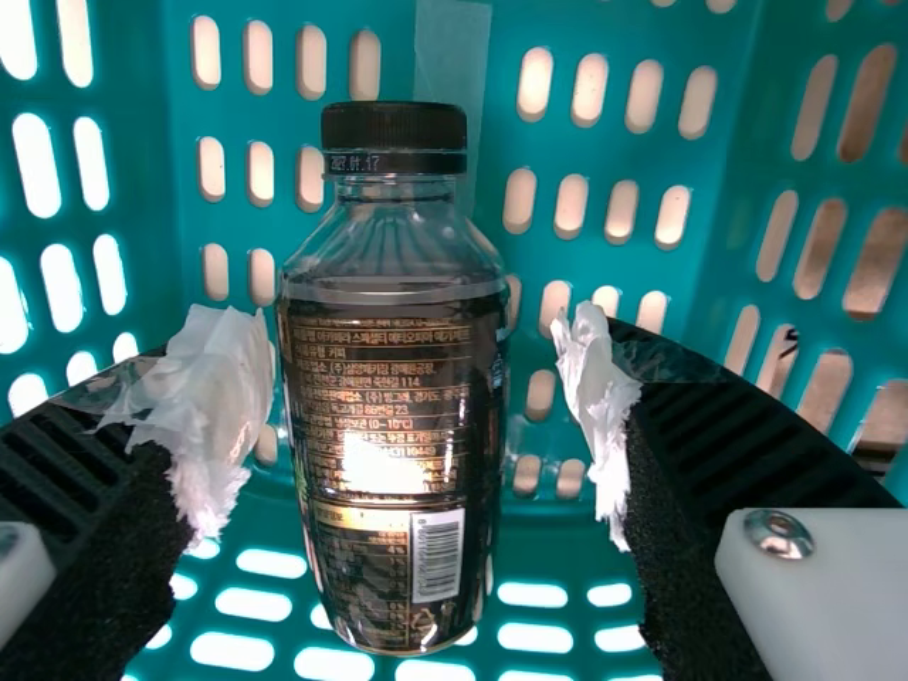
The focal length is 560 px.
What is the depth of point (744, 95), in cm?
17.6
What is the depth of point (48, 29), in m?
0.141
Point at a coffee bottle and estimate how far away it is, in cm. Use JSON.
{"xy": [393, 427], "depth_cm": 14.0}
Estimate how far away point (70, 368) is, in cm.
16.5
